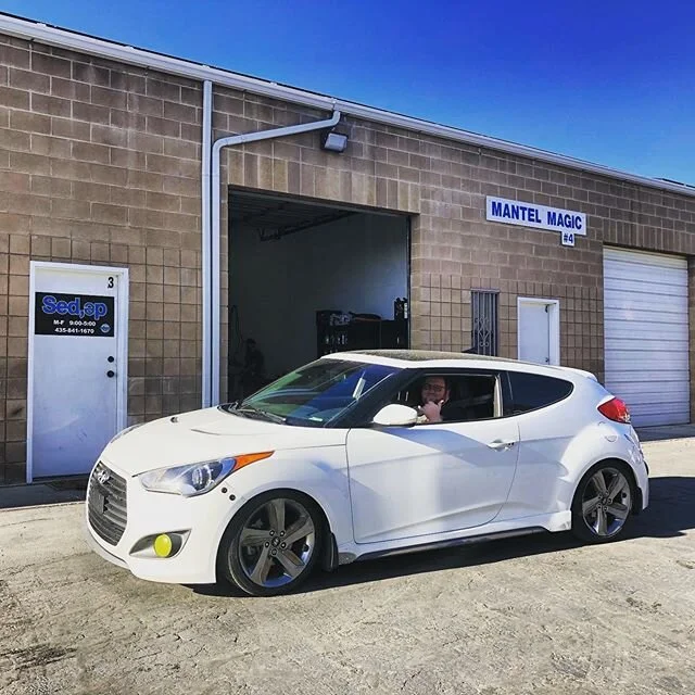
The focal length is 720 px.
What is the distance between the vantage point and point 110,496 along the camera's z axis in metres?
4.45

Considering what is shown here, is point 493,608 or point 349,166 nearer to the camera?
point 493,608

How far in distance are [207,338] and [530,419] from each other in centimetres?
475

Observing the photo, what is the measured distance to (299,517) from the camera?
4.43 metres

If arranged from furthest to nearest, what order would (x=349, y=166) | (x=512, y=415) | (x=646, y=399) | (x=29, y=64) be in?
(x=646, y=399)
(x=349, y=166)
(x=29, y=64)
(x=512, y=415)

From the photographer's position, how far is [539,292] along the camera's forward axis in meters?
12.5

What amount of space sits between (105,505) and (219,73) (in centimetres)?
637

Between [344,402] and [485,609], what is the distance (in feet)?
5.32

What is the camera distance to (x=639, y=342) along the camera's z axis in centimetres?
1438

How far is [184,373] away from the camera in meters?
8.86

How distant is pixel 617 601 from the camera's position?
4527 mm

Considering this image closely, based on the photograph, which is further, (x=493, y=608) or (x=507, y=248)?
(x=507, y=248)

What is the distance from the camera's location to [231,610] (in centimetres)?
416

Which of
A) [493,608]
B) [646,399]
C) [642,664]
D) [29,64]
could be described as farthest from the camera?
[646,399]

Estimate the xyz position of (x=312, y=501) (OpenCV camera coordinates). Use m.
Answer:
(-0.22, 0.95, 4.45)

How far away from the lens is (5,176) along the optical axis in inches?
307

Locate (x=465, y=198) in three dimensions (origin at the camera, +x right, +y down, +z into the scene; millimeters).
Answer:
(1878, -2380, 11508)

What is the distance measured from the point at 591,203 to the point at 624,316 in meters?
2.42

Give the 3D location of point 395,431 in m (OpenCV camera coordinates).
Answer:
(0.33, 0.57, 4.89)

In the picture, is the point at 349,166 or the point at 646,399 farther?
the point at 646,399

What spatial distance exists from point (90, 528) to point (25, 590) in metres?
0.54

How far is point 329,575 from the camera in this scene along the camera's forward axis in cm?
480

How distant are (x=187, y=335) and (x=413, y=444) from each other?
4738 mm
